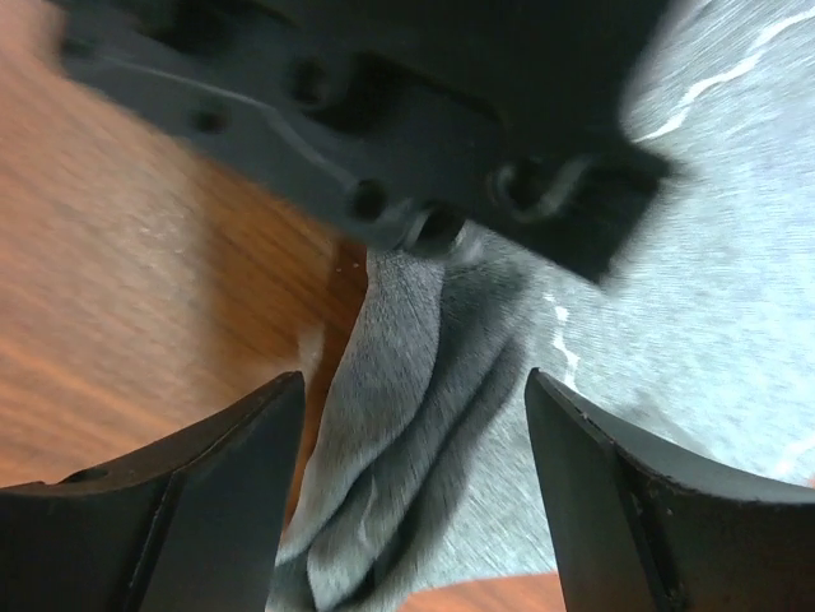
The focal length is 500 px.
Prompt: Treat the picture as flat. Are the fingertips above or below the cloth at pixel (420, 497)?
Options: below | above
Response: above

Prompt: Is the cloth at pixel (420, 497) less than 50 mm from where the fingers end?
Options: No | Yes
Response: No

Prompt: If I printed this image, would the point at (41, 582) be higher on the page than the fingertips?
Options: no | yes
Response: no

